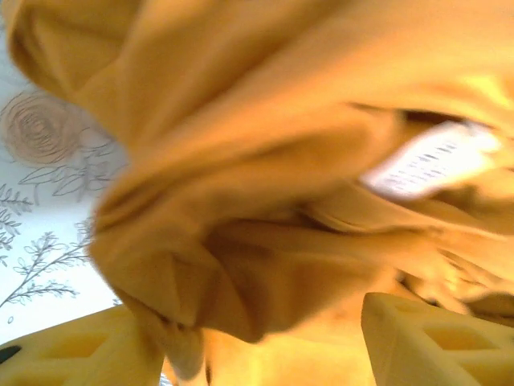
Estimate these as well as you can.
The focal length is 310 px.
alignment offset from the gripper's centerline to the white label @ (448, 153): right 6.0 centimetres, up 3.9 centimetres
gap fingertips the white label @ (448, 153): 7.7 centimetres
